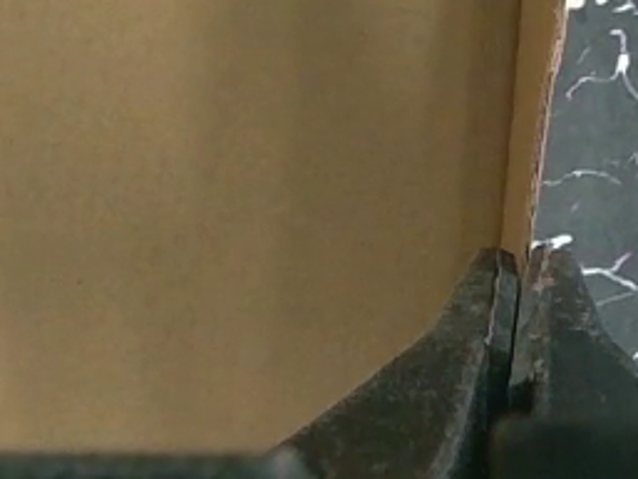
The point at column 21, row 107 is at a depth of 8.0 inches.
Taking depth into account, the point at column 587, row 222 and the point at column 21, row 107 are 9.0 inches apart.
Along the camera's viewing axis, the point at column 244, row 145 is 7.7 inches out.
